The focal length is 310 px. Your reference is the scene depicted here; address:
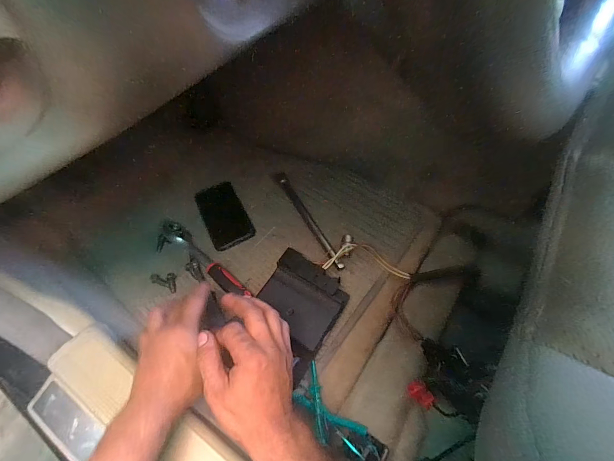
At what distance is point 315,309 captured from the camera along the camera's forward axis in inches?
19.32

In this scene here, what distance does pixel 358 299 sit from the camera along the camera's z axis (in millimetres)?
523

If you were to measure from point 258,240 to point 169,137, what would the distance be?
26.9cm

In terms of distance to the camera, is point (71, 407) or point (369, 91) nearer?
point (71, 407)

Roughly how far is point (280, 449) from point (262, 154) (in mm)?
508

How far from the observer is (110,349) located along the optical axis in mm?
402

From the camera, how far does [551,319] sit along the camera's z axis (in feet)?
0.484

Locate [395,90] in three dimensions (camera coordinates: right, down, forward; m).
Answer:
(0.160, -0.253, 0.562)

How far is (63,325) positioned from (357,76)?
0.592 meters

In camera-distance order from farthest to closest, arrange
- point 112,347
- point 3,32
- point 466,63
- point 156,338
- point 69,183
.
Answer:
point 69,183
point 466,63
point 112,347
point 156,338
point 3,32

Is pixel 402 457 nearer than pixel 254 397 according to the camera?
No

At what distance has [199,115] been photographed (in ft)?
2.032

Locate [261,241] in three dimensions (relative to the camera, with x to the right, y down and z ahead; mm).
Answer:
(-86, 20, 597)

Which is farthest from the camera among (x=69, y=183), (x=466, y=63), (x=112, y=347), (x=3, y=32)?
(x=69, y=183)

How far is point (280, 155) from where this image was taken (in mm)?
647

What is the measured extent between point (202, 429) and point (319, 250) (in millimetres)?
320

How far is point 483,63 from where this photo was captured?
1.533 ft

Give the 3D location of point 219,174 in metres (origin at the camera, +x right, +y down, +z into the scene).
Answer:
(-0.182, -0.116, 0.652)

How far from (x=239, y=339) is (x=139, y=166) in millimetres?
454

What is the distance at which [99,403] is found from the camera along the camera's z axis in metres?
0.374

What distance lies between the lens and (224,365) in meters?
0.318

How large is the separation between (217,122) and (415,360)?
554 mm
